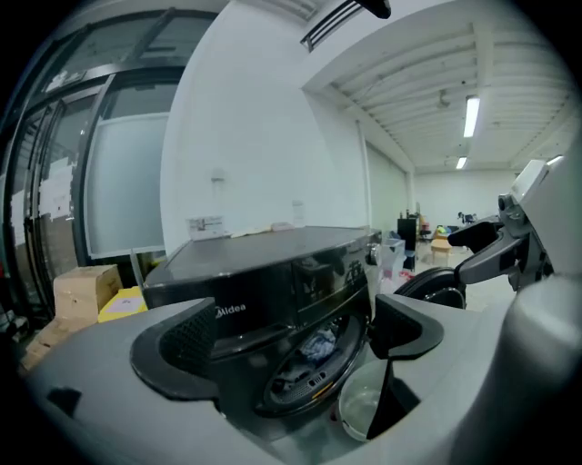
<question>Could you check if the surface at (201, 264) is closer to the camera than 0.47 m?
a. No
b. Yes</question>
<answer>b</answer>
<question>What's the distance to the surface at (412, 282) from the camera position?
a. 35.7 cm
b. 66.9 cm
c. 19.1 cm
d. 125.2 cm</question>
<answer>a</answer>
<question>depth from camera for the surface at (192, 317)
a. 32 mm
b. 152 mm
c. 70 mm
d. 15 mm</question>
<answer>c</answer>
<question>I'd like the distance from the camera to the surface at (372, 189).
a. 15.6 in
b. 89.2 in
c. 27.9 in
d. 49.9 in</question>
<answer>b</answer>
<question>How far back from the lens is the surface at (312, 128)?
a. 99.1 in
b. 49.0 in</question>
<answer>b</answer>
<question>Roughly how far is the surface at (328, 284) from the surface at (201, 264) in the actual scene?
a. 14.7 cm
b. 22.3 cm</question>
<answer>b</answer>
